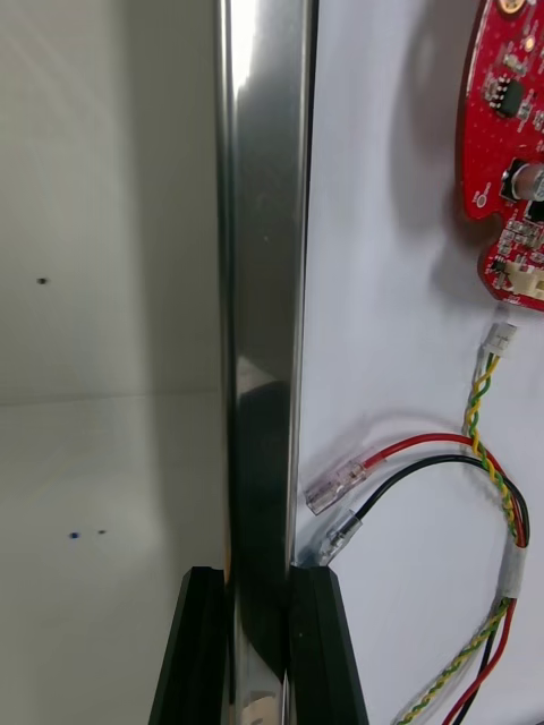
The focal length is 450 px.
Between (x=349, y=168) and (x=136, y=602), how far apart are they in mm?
118

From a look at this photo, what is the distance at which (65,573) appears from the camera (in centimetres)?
10.8

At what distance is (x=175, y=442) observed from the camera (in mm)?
102

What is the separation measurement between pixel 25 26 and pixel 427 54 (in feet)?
0.233

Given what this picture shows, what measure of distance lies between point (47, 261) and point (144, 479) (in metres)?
0.052

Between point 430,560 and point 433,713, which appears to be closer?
point 430,560

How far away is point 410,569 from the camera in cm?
14.4

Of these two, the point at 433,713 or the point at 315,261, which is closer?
the point at 315,261

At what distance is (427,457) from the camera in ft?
0.414

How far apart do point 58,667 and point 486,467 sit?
133 mm

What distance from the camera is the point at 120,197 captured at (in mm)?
81

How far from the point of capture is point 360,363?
108 millimetres

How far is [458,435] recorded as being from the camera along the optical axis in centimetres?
12.7

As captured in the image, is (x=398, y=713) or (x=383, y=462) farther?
(x=398, y=713)

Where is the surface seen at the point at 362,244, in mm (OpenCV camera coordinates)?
(22, -25, 96)

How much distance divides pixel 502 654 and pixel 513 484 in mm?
93

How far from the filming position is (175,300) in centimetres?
9.0

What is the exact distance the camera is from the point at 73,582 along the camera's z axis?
0.109 meters

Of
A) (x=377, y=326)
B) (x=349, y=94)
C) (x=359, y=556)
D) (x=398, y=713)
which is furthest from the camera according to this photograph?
(x=398, y=713)

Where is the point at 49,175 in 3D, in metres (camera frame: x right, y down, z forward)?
(-0.036, -0.032, 0.076)

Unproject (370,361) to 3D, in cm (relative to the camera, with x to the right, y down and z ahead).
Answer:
(2.6, 0.0, 10.8)

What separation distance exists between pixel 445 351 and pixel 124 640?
0.116 meters

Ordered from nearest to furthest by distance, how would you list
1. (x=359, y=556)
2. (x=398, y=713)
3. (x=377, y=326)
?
(x=377, y=326) → (x=359, y=556) → (x=398, y=713)
